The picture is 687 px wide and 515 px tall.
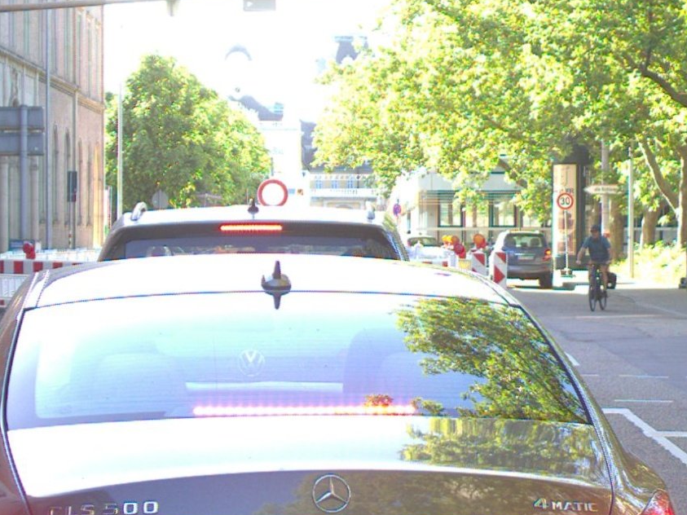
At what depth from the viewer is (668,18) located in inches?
2595

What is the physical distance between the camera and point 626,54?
2688 inches

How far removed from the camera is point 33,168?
69.9 metres

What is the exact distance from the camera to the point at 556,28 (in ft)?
235
